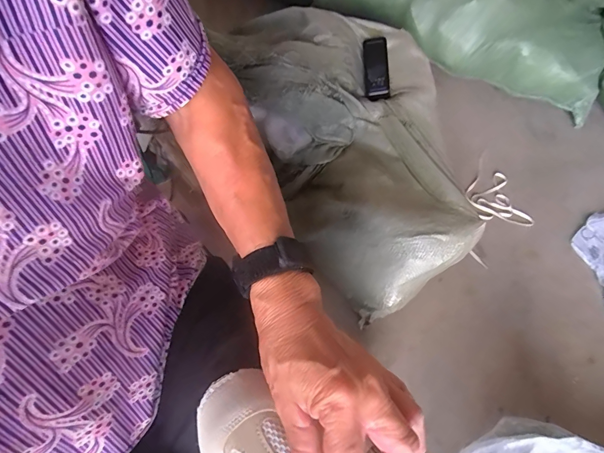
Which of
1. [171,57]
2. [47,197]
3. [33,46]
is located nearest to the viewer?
[33,46]

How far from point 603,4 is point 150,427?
1.48 m

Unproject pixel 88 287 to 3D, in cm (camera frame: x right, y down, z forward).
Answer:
(-13.4, 3.9, 23.3)

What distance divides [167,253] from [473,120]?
105.8 cm

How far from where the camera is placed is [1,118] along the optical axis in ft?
0.63

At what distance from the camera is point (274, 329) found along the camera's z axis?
0.790ft

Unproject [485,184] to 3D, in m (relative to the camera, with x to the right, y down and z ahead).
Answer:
(0.497, -0.111, 0.991)

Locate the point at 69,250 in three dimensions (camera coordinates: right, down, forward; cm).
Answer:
(-13.8, 1.5, 22.1)

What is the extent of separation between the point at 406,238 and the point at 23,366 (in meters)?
0.55

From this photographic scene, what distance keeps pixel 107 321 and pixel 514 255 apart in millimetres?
883

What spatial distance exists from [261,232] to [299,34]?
661 mm

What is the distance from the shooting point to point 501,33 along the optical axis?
106.4 centimetres

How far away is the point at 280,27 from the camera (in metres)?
0.80

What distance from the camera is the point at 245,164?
273mm

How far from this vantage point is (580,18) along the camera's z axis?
3.766 feet

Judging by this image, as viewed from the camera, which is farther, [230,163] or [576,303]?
[576,303]

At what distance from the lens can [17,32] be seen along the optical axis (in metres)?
0.18

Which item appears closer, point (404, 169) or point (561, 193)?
point (404, 169)

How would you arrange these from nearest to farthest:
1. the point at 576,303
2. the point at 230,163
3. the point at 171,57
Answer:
1. the point at 171,57
2. the point at 230,163
3. the point at 576,303

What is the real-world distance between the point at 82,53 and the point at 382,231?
1.734ft

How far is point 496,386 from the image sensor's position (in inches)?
28.03

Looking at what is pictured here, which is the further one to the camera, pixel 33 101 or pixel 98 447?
pixel 98 447

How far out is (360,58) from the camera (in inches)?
34.06
